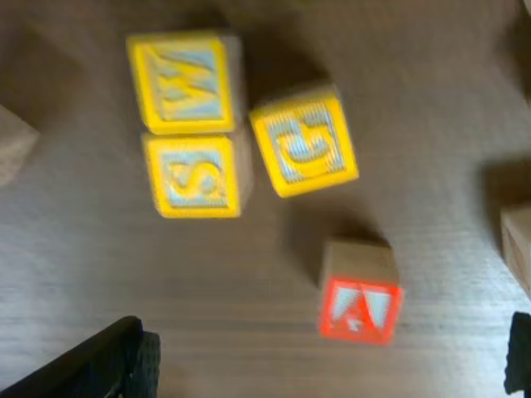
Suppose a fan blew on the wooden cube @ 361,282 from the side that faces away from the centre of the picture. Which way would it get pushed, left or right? left
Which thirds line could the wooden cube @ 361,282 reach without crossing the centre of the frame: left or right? right
